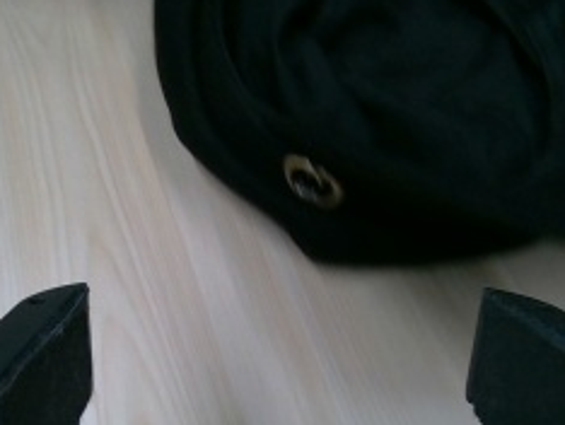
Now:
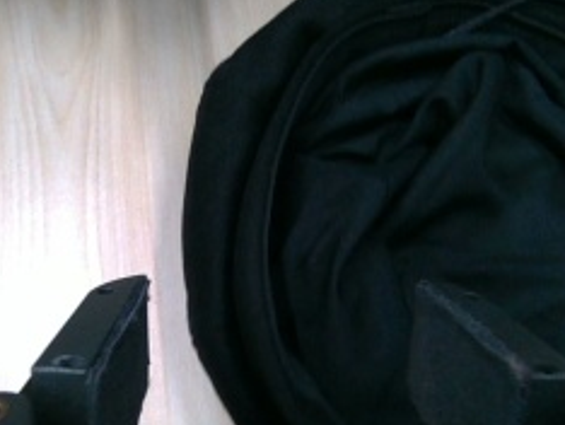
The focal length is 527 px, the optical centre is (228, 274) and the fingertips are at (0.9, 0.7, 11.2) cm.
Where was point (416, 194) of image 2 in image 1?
[329, 4]
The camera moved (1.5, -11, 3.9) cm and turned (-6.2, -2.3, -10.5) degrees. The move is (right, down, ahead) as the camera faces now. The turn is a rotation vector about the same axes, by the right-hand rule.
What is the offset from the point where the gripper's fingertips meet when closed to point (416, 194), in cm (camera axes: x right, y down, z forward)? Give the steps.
In image 1: (329, 4)
Lens distortion: small
Without the rotation = (329, 4) rotated by (6.2, 2.3, 10.5) degrees = (415, -48)
Parallax in y = -48 - 194 = -242 px
Pixels from centre = -48 - 274 = -322 px
Depth = (focal length * move down - pixels from centre * move ahead) / parallax = (527 * (-11) - (-322) * 3.9) / (-242) = (-5797 - (-1255.8)) / (-242) = -4541.2 / (-242) = 18.8 cm
Right of the camera = (x - centre x) * depth / focal length = (416 - 228) * 18.8 / 527 = 6.7 cm
Down from the camera = (y - centre y) * depth / focal length = (194 - 274) * 18.8 / 527 = -2.9 cm
From the fingertips = (right, down, depth) - fingertips = (6.7, -2.9, 18.8) - (0.9, 0.7, 11.2) = (5.8, -3.6, 7.6) cm
Between the fingers? no
